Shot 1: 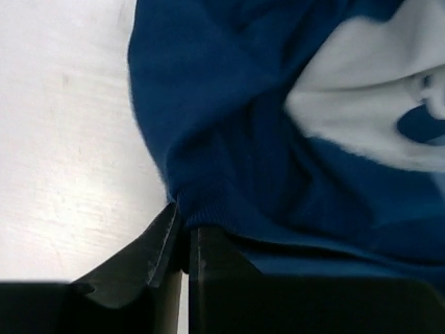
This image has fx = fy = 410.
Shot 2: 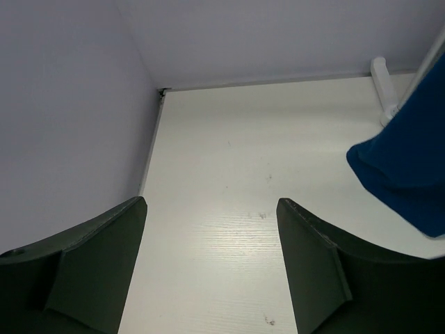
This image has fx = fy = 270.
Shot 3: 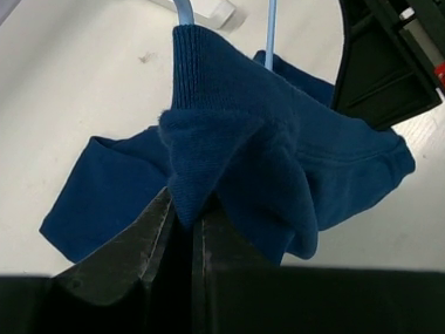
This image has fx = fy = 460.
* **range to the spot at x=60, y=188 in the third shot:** 53.7 centimeters
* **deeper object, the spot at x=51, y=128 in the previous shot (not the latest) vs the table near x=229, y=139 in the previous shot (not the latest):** The table near x=229, y=139 in the previous shot (not the latest)
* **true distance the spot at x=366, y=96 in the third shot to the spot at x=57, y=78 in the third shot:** 44.5 centimeters
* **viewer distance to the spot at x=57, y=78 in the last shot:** 59.3 centimeters
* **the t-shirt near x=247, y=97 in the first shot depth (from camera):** 18.5 centimeters
